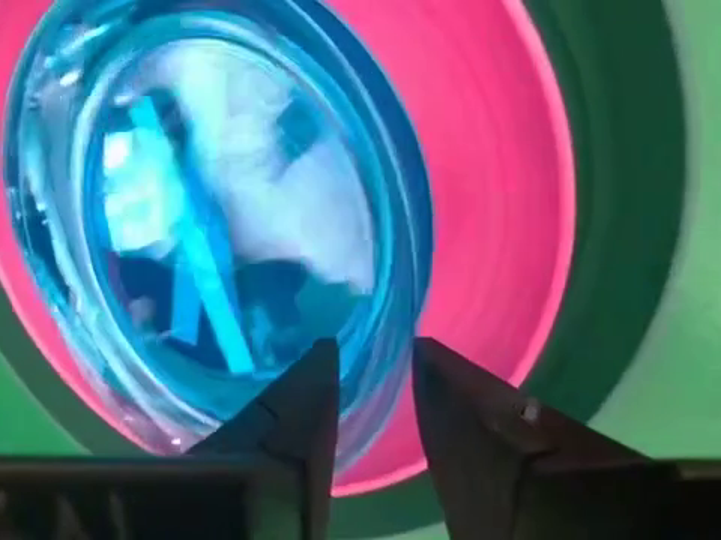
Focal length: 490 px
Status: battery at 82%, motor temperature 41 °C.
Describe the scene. A shiny, translucent blue round object is in front of a bright pink round dish, with a green surface behind them. Dark gripper fingers reach in from the bottom of the view.
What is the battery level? It is at 82%.
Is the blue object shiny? Yes, the blue object has bright reflections on it.
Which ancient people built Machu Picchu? The Inca built Machu Picchu in the 15th century.
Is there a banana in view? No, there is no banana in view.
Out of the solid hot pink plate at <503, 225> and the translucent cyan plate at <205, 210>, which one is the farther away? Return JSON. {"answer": "translucent cyan plate"}
